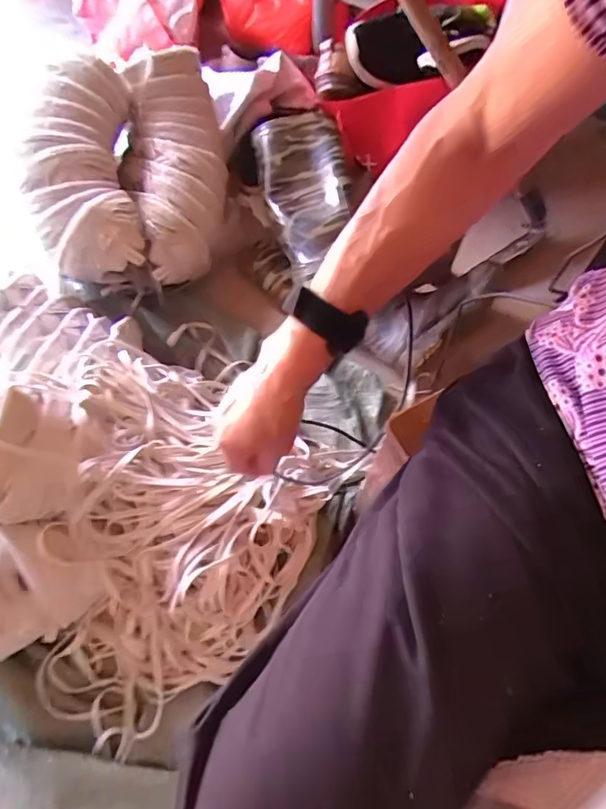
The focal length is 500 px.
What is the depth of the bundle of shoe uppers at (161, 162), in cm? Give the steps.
Edges: (170, 48), (168, 285)
Actual size ≈ 35.8 cm
Size in pixels = √((170 − 168)² + (285 − 48)²) = 237 px
Depth = focal length × actual size / size in pixels = 500 × 35.8 / 237 = 75.5 cm
